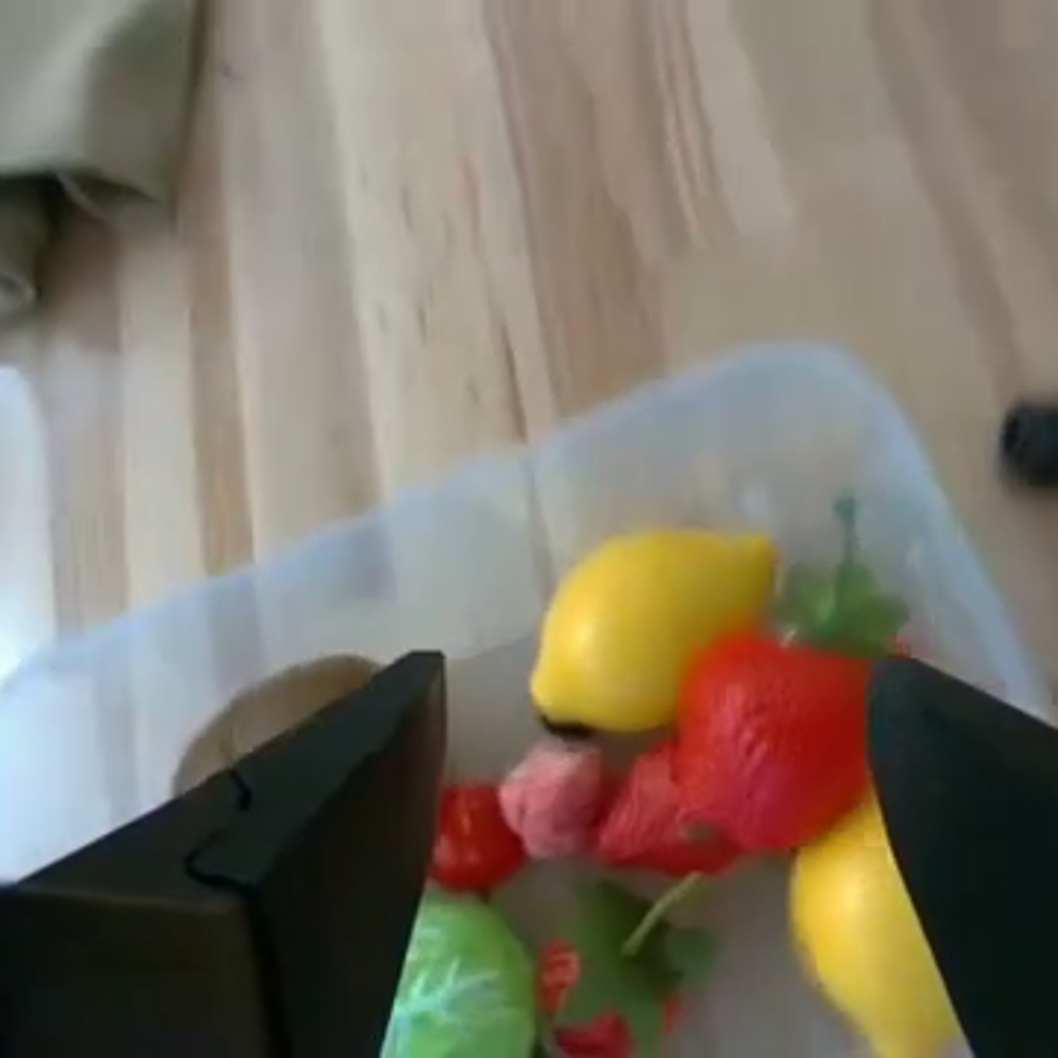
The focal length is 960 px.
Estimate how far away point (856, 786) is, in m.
0.19
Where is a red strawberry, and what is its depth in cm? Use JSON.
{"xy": [774, 733], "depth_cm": 18.4}
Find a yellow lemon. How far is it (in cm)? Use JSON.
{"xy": [645, 624], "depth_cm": 20.1}
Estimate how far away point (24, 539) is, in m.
0.29
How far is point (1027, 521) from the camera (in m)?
0.22
